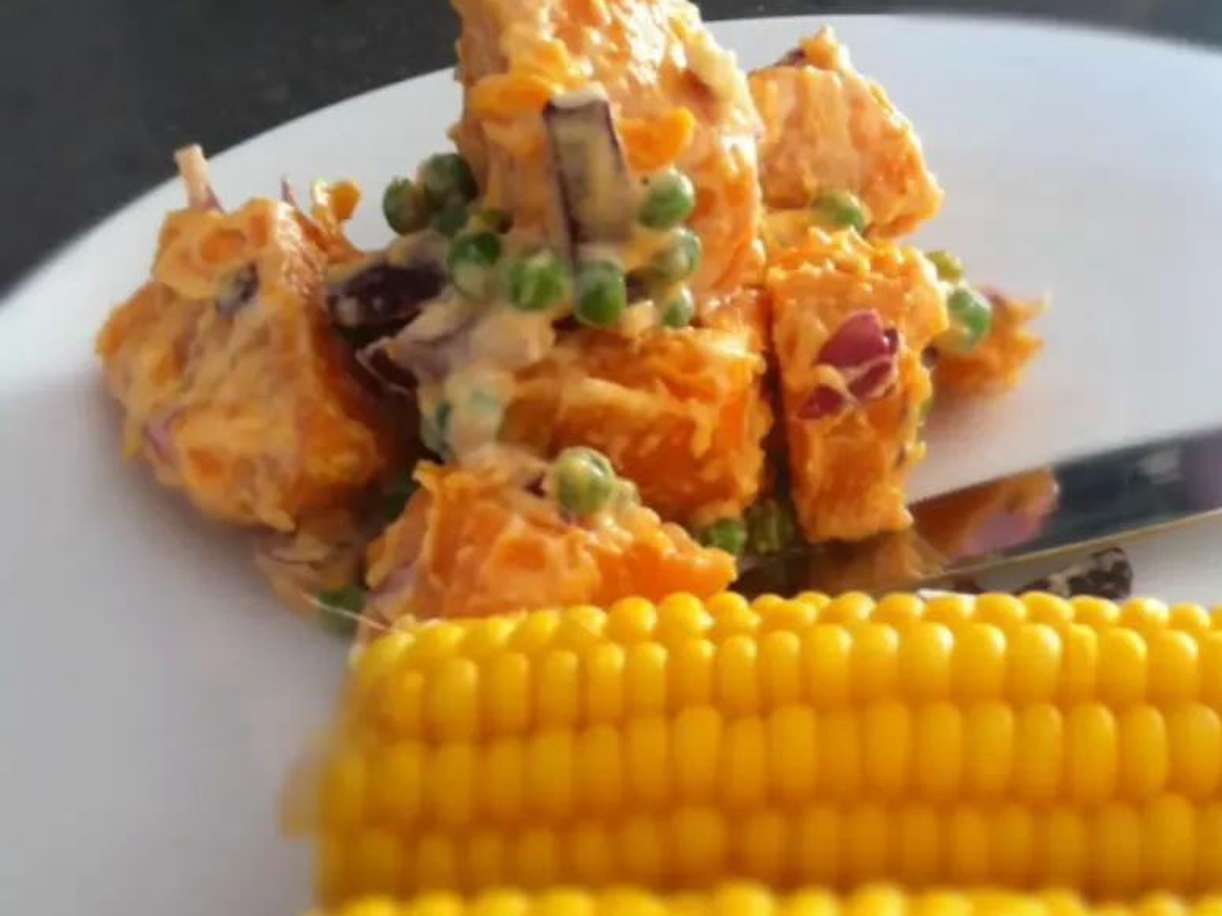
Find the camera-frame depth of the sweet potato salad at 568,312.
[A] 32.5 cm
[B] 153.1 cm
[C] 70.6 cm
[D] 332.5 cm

A

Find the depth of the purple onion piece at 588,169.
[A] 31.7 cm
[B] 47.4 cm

A

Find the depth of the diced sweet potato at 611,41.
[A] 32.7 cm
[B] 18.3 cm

A

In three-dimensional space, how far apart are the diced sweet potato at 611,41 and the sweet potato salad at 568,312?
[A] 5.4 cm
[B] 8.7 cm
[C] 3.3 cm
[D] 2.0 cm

C

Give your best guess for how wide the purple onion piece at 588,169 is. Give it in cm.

0.9 cm

